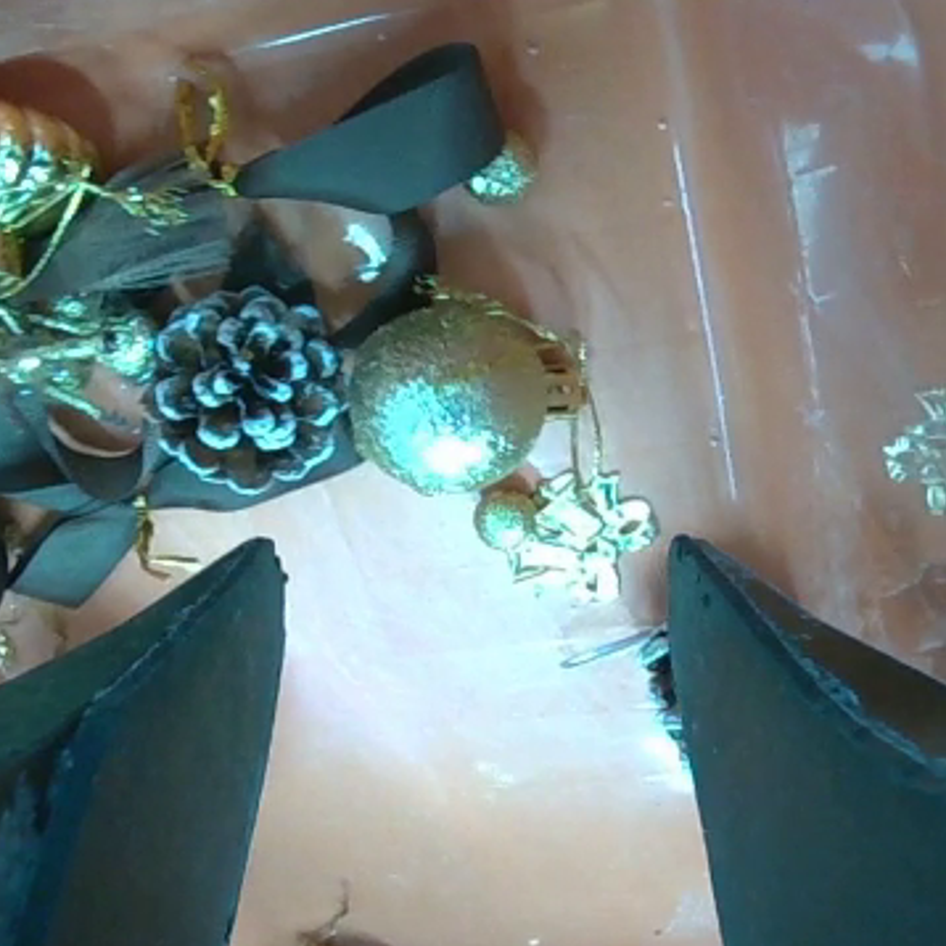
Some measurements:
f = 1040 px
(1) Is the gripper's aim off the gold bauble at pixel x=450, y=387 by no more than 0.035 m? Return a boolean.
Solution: true
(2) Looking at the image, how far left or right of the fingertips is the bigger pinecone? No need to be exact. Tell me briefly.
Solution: From here, 0.04 m to the left.
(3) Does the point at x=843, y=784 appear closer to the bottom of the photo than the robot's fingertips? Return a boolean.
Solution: True.
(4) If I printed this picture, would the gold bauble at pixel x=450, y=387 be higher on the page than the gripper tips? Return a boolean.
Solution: True.
